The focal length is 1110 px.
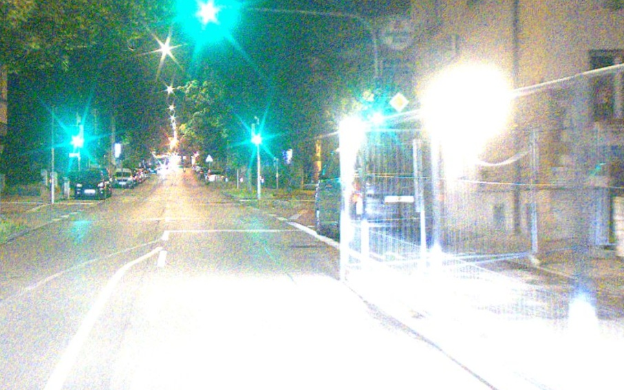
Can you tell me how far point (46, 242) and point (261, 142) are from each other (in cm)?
3607

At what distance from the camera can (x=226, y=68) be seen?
188 feet

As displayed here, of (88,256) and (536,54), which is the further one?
(536,54)

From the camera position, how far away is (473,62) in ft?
87.5

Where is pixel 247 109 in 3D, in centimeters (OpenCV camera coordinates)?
(-331, -420, 5680)

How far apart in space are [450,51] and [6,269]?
1415cm

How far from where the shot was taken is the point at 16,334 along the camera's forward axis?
10318mm

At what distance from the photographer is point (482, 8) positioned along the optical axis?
25859 millimetres

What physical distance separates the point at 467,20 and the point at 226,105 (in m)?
31.7

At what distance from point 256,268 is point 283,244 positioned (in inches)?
203

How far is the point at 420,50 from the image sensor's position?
32.4 m

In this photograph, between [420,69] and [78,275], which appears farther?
[420,69]

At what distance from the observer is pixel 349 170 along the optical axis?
49.5ft

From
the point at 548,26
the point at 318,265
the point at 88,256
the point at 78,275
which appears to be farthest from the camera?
the point at 548,26

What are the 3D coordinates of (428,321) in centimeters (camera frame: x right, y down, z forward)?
(116, 120, 1132)

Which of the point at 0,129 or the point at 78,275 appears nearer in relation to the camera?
the point at 78,275

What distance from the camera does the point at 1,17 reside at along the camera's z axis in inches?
882

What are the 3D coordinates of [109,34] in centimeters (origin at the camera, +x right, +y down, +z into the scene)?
(-520, -393, 2820)

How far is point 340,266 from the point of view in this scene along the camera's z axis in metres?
17.3

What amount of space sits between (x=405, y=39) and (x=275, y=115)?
90.9 ft

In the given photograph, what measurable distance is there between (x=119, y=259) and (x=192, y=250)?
223 centimetres

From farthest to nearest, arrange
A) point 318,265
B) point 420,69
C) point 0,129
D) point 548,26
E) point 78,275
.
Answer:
point 0,129 > point 420,69 > point 548,26 > point 318,265 > point 78,275

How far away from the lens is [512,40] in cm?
2363
